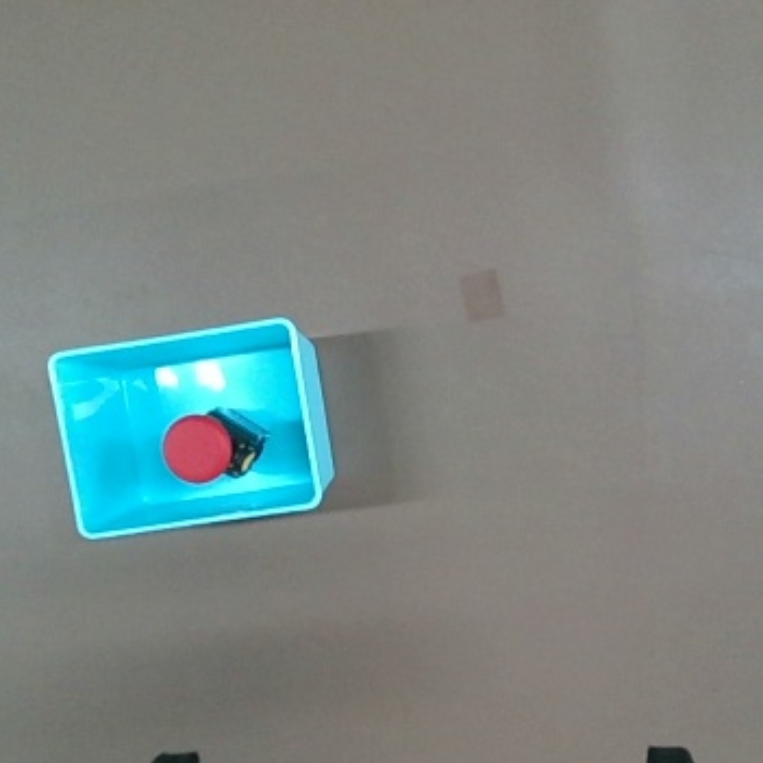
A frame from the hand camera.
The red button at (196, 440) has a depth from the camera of 465 mm.
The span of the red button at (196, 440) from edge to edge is 37 mm.
